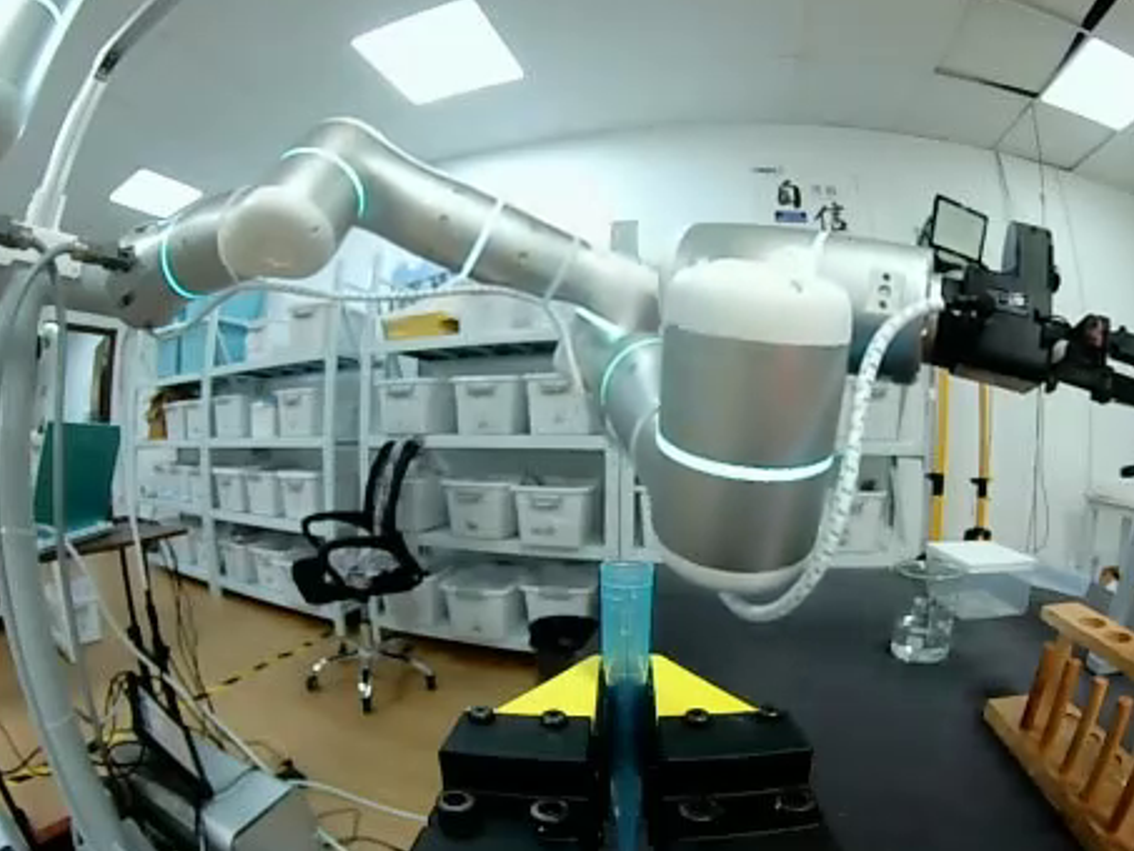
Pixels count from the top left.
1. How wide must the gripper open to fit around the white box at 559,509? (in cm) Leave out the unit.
30.0
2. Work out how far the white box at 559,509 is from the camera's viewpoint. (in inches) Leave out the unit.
76.1
